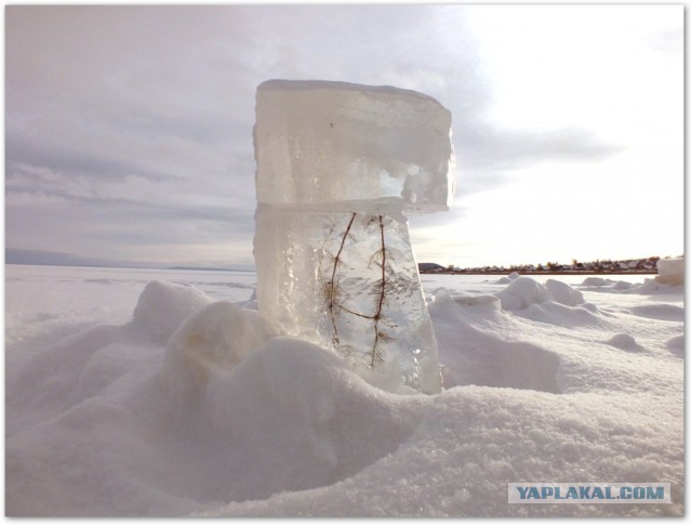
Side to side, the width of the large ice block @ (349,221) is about 44.3 cm.
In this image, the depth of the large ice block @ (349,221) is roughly 121.1 cm.
